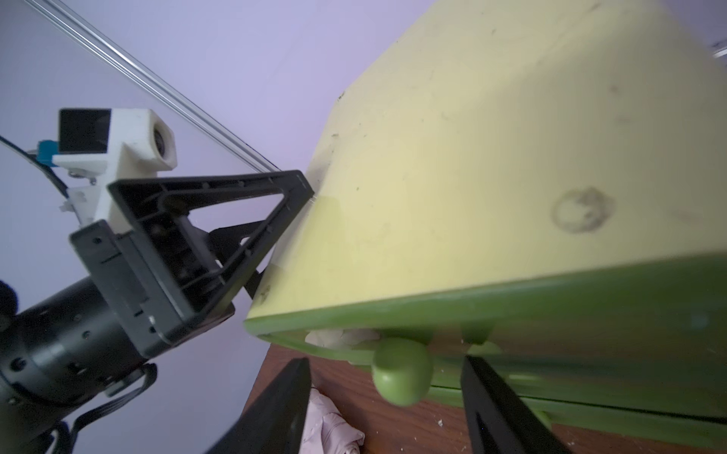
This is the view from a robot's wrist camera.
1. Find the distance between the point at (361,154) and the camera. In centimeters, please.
14.3 centimeters or so.
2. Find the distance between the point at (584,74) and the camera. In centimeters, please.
6.5 centimeters or so.
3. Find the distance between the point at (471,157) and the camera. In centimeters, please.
7.6 centimeters or so.
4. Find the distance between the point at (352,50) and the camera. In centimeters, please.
38.3 centimeters or so.
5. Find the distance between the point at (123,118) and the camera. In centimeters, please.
16.1 centimeters or so.
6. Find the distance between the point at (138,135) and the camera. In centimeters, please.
16.1 centimeters or so.
